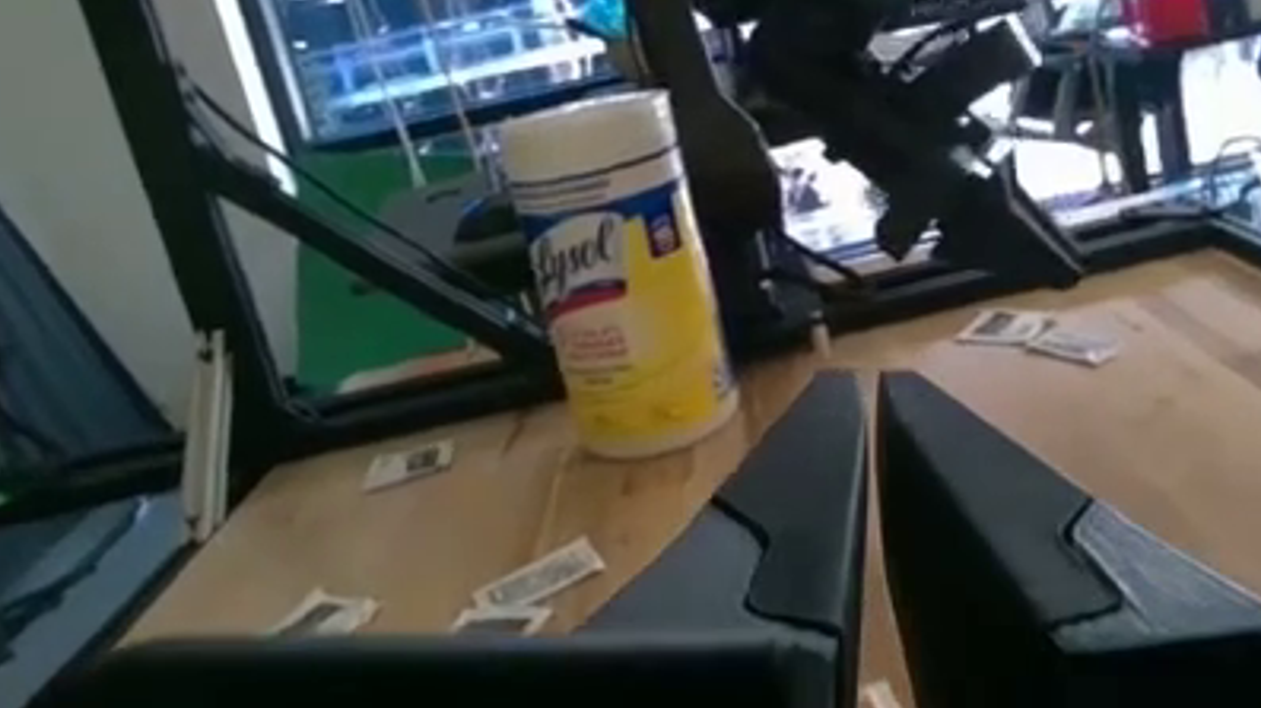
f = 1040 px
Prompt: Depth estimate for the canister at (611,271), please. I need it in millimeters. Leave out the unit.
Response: 591

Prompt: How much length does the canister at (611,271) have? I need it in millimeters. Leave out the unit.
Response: 213

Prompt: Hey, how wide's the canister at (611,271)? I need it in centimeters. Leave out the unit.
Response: 10.1

